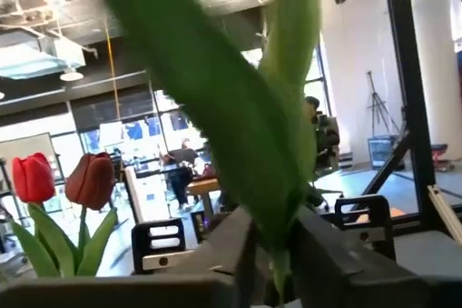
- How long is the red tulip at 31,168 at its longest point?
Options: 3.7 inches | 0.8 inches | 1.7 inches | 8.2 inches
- 1.7 inches
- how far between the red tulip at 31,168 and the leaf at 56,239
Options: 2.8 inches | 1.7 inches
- 2.8 inches
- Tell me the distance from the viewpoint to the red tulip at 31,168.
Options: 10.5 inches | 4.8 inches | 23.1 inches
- 10.5 inches
